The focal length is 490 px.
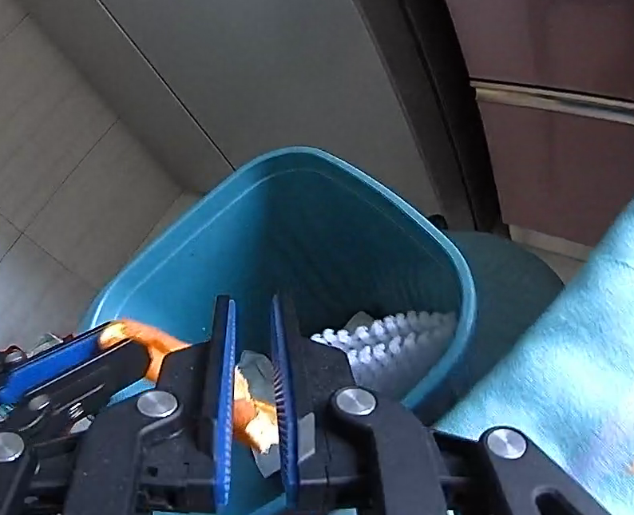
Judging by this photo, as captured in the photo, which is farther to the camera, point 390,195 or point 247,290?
point 247,290

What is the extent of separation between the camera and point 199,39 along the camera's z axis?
2.271ft

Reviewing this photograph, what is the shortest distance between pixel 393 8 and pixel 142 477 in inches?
22.42

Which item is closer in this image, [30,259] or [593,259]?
[593,259]

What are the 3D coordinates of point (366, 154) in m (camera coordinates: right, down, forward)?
(0.077, -0.155, 0.735)

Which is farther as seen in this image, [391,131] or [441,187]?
[441,187]

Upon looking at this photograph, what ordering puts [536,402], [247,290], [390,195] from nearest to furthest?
[536,402] → [390,195] → [247,290]

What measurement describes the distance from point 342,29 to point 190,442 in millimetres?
536

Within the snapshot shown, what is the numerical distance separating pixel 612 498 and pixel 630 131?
56.5cm

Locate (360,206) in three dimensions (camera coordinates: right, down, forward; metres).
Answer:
(0.025, -0.029, 0.283)

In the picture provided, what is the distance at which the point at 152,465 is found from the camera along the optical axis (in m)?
0.072

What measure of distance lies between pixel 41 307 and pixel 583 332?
1365 millimetres

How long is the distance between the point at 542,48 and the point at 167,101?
0.754 m

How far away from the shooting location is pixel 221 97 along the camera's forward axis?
0.820 m

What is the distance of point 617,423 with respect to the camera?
0.108 m

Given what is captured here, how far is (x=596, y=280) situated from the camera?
132 millimetres

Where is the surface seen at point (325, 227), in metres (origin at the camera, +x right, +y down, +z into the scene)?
(0.006, -0.020, 0.338)

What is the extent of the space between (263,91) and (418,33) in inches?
10.80

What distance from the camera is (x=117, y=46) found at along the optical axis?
85.1 cm

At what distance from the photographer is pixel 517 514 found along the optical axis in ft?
0.204

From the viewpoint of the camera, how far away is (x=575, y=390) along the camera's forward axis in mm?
119

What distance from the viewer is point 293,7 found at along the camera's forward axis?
1.739 ft

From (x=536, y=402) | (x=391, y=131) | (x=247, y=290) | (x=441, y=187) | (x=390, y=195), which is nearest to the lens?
(x=536, y=402)
